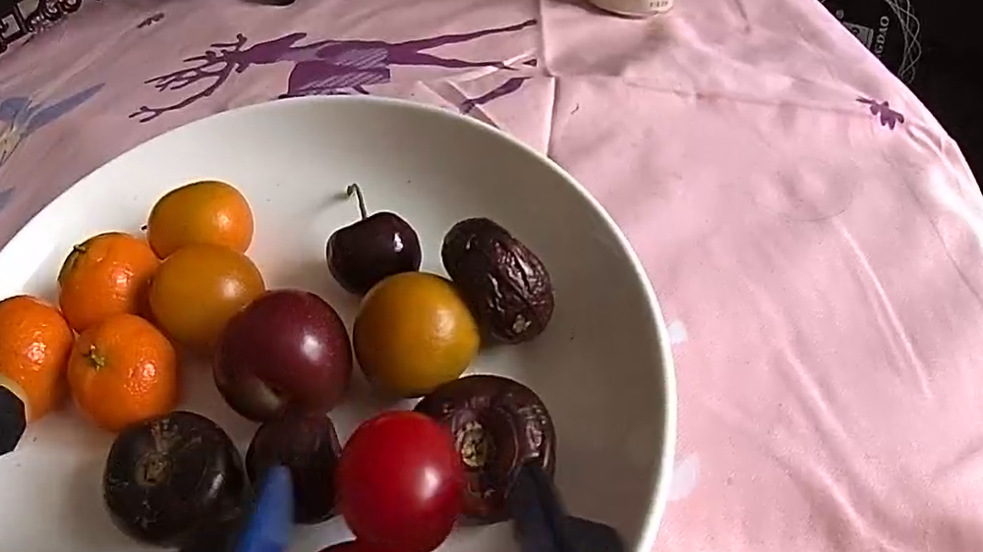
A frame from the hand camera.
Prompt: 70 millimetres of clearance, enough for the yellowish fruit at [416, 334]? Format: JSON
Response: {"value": true}

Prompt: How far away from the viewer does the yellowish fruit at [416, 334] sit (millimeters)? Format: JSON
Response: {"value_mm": 158}

